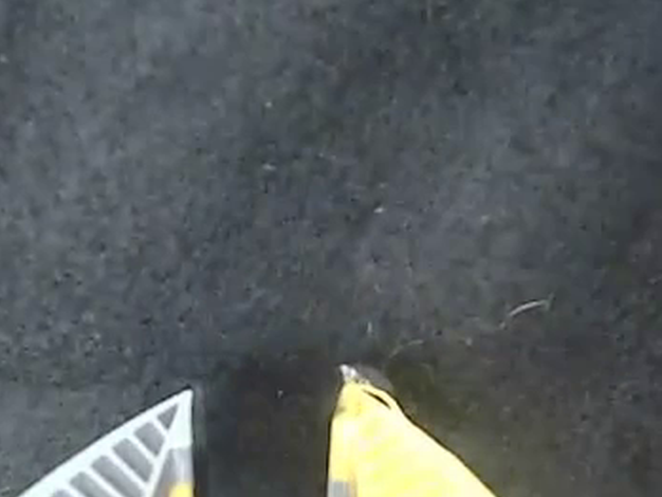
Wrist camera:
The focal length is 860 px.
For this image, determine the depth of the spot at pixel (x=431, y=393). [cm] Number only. 12.8
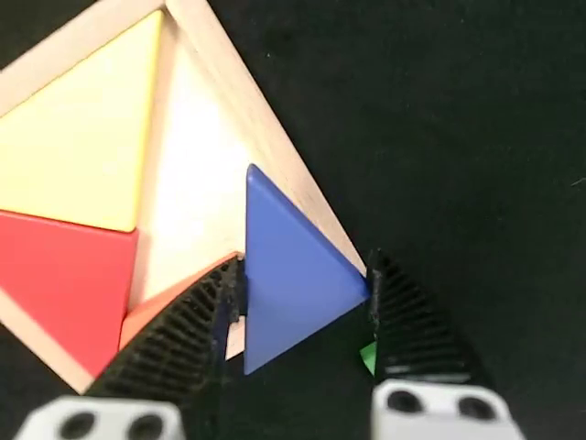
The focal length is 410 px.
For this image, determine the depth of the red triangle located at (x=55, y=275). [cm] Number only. 15.3
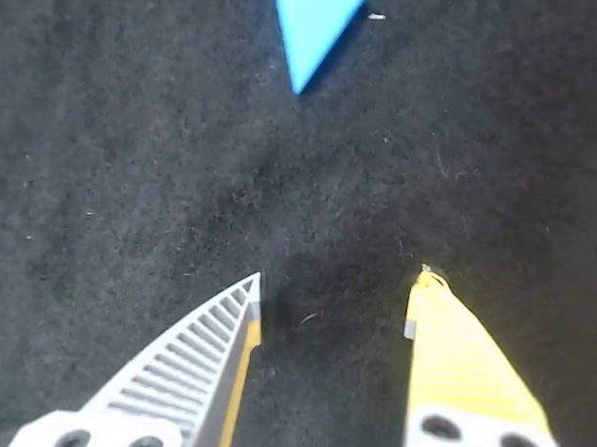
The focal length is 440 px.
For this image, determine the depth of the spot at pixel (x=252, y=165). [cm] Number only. 13.1
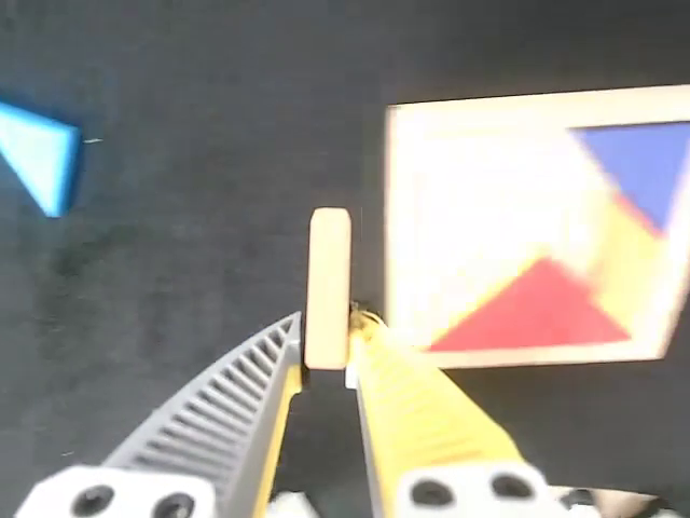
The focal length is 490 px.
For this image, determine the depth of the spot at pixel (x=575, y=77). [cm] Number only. 16.9
